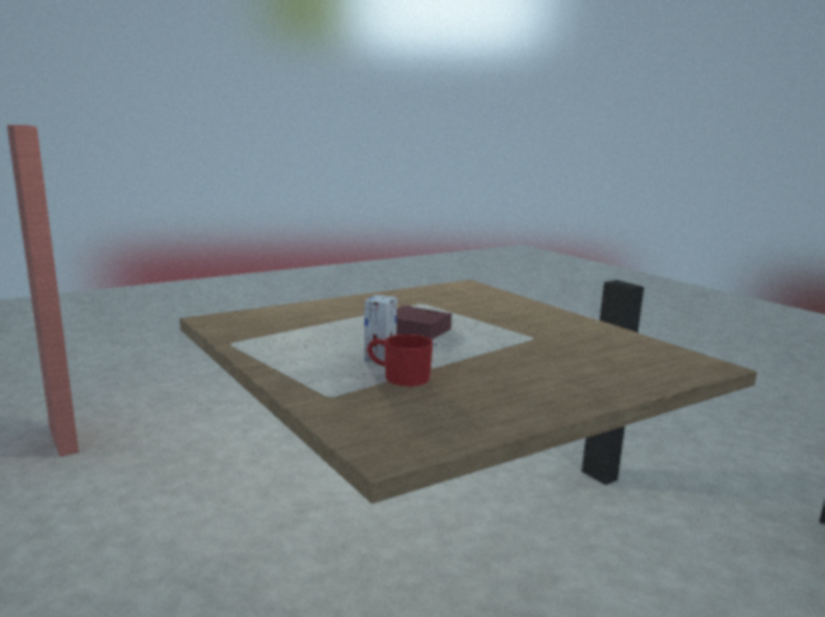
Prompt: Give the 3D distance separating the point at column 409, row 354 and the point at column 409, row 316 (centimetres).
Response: 29.9

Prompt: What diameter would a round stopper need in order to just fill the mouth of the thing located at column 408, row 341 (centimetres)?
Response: 7.6

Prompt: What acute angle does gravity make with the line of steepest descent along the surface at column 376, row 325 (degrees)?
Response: 0

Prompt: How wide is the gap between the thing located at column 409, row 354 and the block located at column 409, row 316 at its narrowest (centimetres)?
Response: 17.1

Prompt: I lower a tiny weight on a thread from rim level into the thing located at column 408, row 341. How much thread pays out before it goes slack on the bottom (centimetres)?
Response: 6.1

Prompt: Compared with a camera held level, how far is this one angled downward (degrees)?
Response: 15

